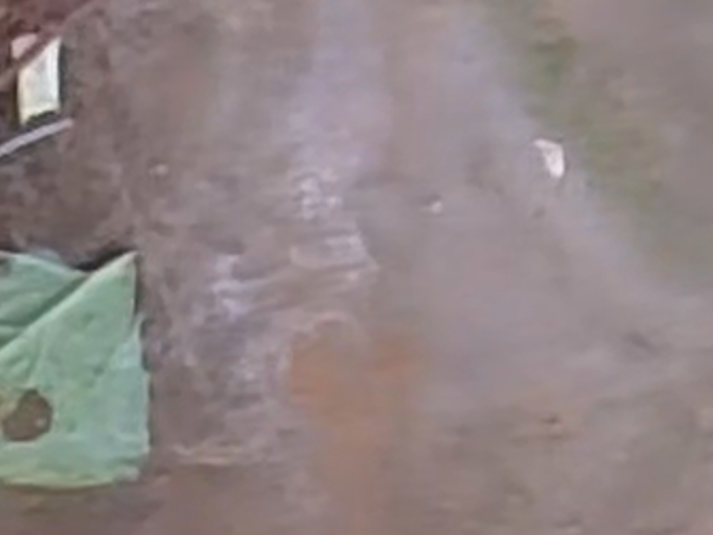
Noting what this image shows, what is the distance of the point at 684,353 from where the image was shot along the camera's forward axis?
668 mm

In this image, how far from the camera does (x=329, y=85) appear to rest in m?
0.670

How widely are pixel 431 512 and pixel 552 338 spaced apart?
8.7cm

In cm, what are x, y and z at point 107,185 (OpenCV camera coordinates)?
(-10.1, -3.3, 68.3)

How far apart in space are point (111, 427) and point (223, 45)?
0.531ft

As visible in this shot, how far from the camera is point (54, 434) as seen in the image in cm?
69.5

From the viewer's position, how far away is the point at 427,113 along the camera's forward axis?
0.666 metres

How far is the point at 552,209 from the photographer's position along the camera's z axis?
0.664 meters

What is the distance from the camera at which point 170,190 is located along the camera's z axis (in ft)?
2.235

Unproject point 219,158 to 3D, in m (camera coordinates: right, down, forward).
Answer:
(-0.055, -0.044, 0.679)

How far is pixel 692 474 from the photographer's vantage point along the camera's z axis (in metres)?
0.673

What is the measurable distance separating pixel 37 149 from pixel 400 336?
16.5 cm

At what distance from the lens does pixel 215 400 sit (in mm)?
688

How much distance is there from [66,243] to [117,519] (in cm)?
11.6

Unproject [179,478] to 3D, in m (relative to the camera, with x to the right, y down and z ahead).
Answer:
(-0.072, 0.086, 0.693)

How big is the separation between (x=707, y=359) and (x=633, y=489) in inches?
2.37

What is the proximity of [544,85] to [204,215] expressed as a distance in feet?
0.481

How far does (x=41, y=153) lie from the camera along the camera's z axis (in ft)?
2.239
